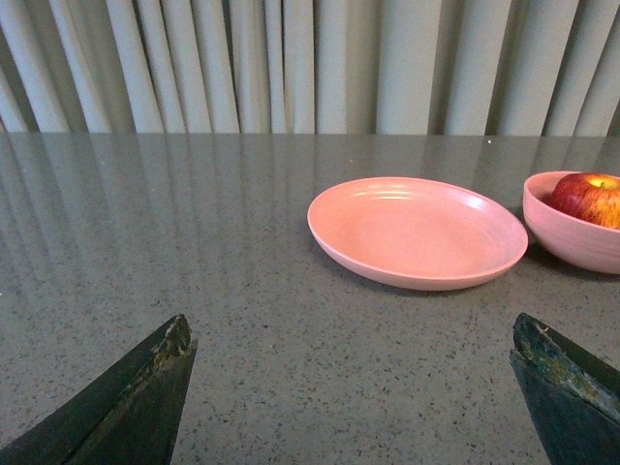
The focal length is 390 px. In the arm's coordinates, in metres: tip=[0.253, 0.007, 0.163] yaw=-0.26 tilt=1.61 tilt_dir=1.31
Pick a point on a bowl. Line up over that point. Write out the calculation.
Bowl: at (571, 238)
Going straight down, the gripper lands: below the image
Offset right in the image ≈ 0.196 m
Offset up in the image ≈ 0.184 m
Image right, in the arm's axes = (cos(yaw), sin(yaw)) = (cos(-0.26), sin(-0.26)) = (0.966, -0.257)
Image up, in the arm's axes = (-sin(yaw), cos(yaw)) = (0.257, 0.966)
Move = offset right · image right + offset up · image up = 0.196 · (0.966, -0.257) + 0.184 · (0.257, 0.966) = (0.237, 0.127) m
Goal = tip + move = (0.253, 0.007) + (0.237, 0.127) = (0.490, 0.134) m
Distance to move = √(0.237² + 0.127²) = 0.269 m
Lined up already (within 0.02 m)? 0.269 ≥ 0.02, so no
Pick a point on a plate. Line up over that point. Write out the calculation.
Plate: at (416, 232)
Going straight down, the gripper lands: below the image
Offset right in the image ≈ 0.097 m
Offset up in the image ≈ 0.257 m
Image right, in the arm's axes = (cos(yaw), sin(yaw)) = (cos(-0.26), sin(-0.26)) = (0.966, -0.257)
Image up, in the arm's axes = (-sin(yaw), cos(yaw)) = (0.257, 0.966)
Move = offset right · image right + offset up · image up = 0.097 · (0.966, -0.257) + 0.257 · (0.257, 0.966) = (0.160, 0.223) m
Goal = tip + move = (0.253, 0.007) + (0.160, 0.223) = (0.413, 0.230) m
Distance to move = √(0.160² + 0.223²) = 0.274 m
Lined up already (within 0.02 m)? 0.274 ≥ 0.02, so no
